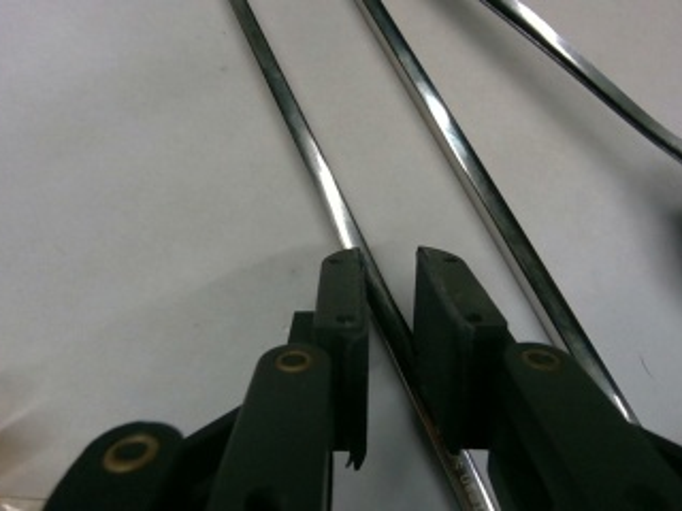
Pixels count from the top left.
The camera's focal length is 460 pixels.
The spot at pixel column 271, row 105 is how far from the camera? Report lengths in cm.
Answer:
About 12.1 cm.
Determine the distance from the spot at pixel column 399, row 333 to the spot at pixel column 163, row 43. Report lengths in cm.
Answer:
About 9.7 cm apart.
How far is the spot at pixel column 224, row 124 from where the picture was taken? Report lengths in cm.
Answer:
Somewhere near 12.0 cm.
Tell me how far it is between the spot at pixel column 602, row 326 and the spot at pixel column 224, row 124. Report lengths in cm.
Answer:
It's about 10.9 cm.
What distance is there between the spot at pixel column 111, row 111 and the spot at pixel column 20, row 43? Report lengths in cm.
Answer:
Roughly 3.1 cm.
